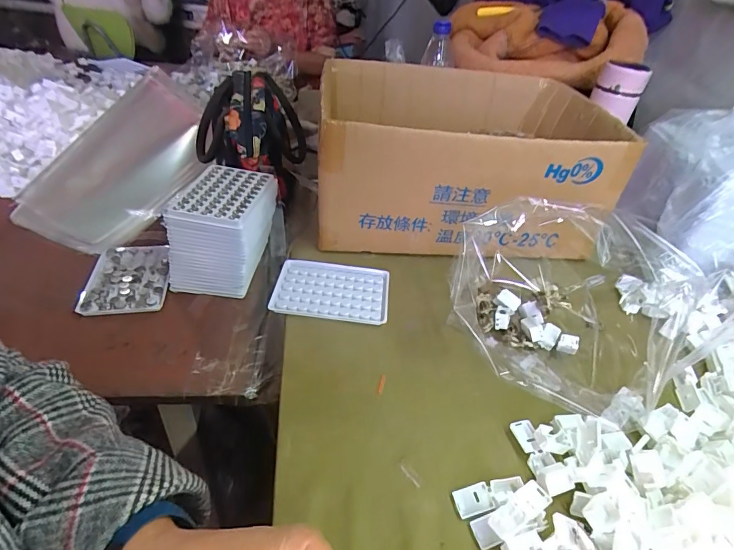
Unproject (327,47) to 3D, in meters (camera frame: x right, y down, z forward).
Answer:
(-0.132, -0.758, 1.415)

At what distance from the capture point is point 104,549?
0.214 m

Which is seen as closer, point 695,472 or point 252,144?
point 695,472

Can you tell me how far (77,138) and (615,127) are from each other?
2.657ft

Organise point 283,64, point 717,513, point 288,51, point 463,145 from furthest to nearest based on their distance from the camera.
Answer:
point 288,51 → point 283,64 → point 463,145 → point 717,513

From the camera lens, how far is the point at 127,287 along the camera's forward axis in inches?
20.59

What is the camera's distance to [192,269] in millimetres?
512

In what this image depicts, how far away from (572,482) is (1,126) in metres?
0.975

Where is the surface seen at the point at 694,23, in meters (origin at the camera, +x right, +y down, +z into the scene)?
(0.528, -0.406, 0.684)

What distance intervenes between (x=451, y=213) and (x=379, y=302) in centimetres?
14.4

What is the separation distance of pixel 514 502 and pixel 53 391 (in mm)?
341

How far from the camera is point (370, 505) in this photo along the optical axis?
1.036 feet

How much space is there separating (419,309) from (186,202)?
29.6cm

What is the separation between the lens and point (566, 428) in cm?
37.0

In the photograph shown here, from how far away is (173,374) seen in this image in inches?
17.25

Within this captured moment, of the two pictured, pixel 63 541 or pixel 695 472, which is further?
pixel 695 472

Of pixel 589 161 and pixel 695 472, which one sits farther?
pixel 589 161

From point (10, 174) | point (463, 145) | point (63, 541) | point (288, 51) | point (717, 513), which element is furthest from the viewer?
point (288, 51)

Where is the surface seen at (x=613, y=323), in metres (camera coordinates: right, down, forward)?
(0.307, 0.060, 0.529)

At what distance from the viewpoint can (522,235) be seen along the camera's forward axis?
553mm

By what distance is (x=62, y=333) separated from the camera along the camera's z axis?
0.471 metres

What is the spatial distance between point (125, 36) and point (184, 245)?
2055 millimetres

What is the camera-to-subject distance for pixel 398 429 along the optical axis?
14.56 inches
